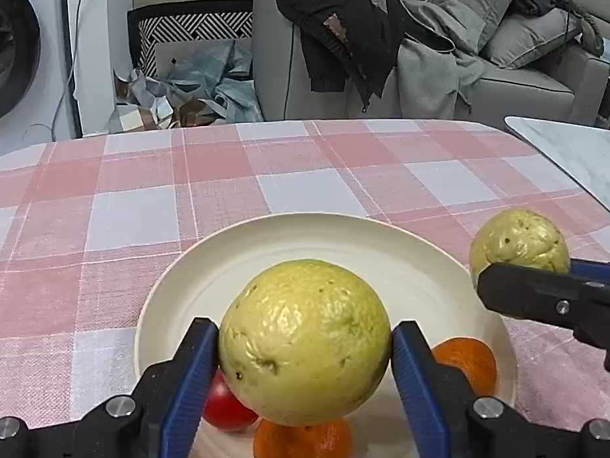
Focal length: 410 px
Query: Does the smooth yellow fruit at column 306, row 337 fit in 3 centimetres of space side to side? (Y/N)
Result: N.
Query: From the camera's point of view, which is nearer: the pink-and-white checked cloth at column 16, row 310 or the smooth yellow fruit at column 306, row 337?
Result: the smooth yellow fruit
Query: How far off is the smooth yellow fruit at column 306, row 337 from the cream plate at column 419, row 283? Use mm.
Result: Around 171 millimetres, point to point.
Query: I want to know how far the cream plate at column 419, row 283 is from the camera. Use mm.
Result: Close to 252 millimetres.
